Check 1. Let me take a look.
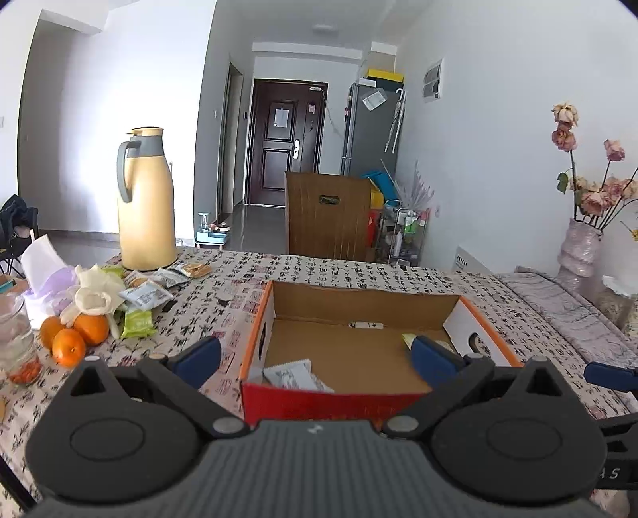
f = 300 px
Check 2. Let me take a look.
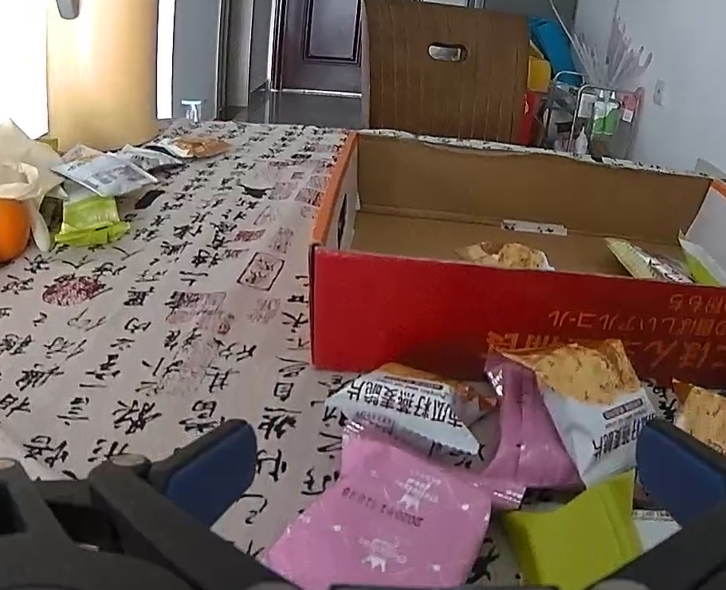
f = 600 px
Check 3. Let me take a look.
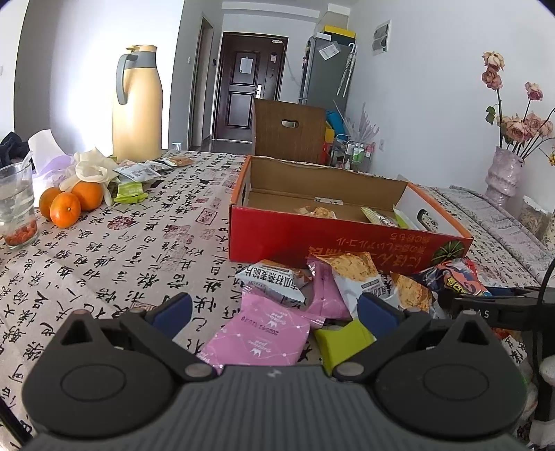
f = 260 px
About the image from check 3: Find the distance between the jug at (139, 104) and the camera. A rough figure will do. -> Roughly 513 millimeters
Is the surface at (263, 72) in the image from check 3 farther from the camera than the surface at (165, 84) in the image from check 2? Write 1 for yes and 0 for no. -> 1
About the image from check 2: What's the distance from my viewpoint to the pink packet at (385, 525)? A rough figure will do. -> Roughly 199 millimeters
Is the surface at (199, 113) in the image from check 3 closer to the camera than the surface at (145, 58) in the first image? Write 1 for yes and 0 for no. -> 0
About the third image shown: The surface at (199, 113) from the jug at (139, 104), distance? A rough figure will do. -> Roughly 3605 millimeters
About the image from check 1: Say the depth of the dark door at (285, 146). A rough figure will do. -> Roughly 4550 millimeters
